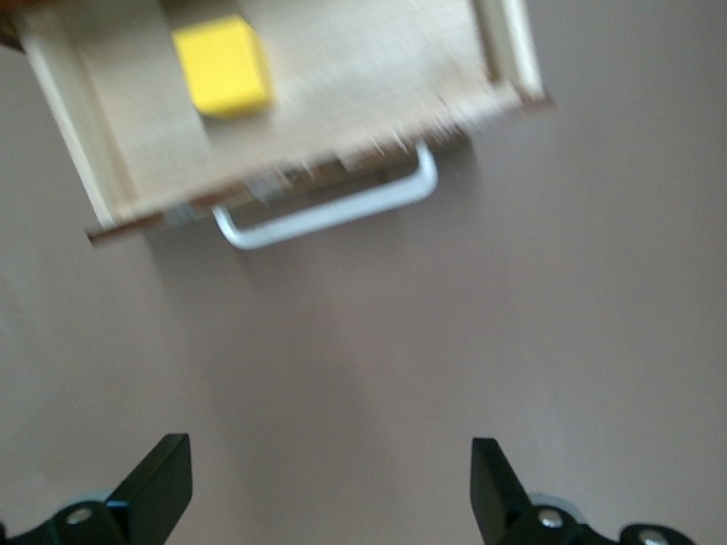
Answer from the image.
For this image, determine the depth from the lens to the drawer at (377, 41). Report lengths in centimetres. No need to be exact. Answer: 36 cm from the camera.
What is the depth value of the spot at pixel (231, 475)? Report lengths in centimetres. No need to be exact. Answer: Maybe 56 cm.
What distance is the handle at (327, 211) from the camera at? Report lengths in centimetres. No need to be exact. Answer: Depth: 38 cm.
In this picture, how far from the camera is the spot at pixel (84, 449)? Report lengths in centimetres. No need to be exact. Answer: Approximately 57 cm.
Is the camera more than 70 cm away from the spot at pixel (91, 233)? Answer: no
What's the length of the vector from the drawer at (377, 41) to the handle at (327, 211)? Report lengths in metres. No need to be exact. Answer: Somewhere around 0.13 m.
